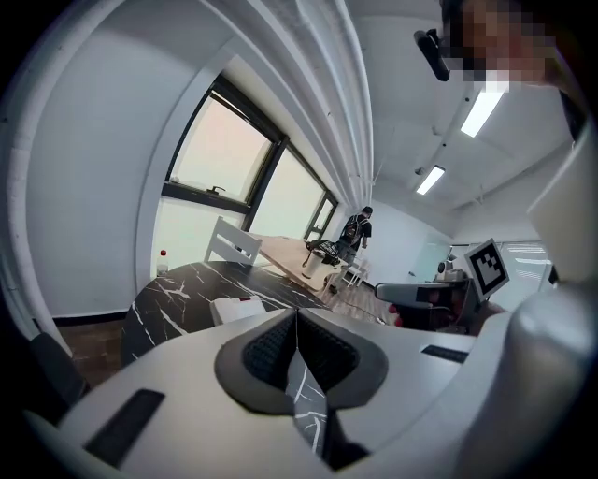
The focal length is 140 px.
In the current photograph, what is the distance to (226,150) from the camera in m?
1.023

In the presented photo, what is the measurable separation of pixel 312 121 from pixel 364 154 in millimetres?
676

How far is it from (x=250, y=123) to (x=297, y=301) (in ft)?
4.589

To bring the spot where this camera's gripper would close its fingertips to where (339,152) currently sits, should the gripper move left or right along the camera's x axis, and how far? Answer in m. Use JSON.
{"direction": "right", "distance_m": 0.575}

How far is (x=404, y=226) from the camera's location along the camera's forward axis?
357.3cm

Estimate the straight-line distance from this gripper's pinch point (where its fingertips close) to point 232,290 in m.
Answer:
0.492

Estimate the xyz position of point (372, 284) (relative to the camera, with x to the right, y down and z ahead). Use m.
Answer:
(2.304, 1.345, 3.832)

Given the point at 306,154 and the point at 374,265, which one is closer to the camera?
the point at 306,154

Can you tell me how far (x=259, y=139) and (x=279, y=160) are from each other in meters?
0.367

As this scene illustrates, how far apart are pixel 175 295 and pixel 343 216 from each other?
3.917 metres

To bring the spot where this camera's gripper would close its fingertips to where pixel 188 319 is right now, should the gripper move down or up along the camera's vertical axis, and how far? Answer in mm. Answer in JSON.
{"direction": "down", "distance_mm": 163}

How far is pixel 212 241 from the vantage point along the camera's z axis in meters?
0.884

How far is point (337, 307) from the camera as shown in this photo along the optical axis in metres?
2.387

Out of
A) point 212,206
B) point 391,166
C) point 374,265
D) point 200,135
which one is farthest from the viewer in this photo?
point 374,265

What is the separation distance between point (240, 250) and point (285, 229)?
1.464 metres

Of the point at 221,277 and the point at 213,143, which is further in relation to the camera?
the point at 213,143

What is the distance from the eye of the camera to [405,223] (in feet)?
11.707

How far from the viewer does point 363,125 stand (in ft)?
3.056

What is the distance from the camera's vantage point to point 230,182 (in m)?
1.216

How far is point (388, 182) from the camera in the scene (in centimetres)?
378.1

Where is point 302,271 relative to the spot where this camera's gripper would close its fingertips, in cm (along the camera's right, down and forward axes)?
(3.8, 16.2, 83.2)

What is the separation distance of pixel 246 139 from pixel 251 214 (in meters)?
0.750

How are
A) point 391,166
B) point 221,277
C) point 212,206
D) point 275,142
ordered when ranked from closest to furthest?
1. point 221,277
2. point 212,206
3. point 275,142
4. point 391,166

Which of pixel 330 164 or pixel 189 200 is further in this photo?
pixel 330 164

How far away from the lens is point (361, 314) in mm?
2418

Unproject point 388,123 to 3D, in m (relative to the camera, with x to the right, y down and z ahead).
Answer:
(1.660, -2.082, 1.834)

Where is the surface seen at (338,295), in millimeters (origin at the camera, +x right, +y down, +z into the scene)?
(934, 1192, 2871)
